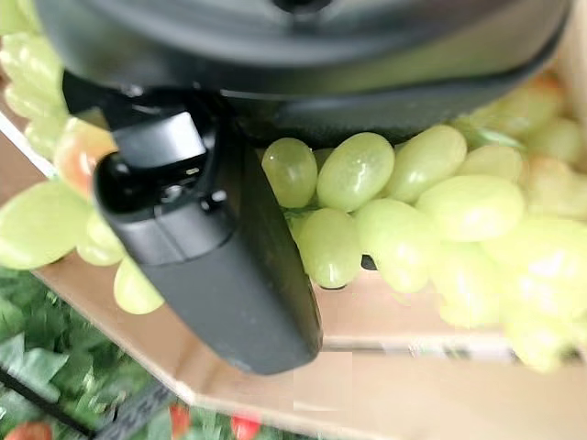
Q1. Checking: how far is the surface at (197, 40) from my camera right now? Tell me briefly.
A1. From the lens, the surface at (197, 40) is about 0.041 metres away.

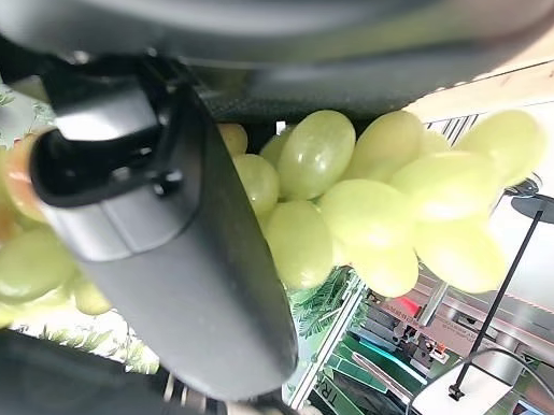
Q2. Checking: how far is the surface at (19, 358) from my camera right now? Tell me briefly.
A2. From the lens, the surface at (19, 358) is about 0.093 metres away.

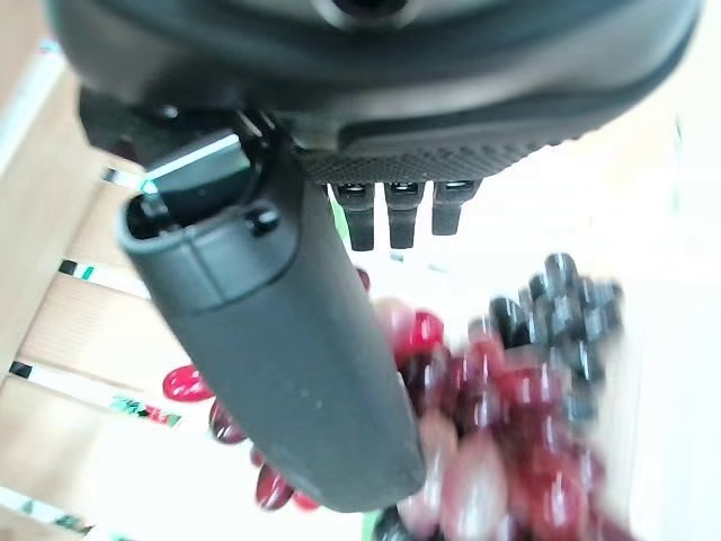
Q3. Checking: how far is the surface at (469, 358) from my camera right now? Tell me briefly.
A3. From the lens, the surface at (469, 358) is about 0.137 metres away.

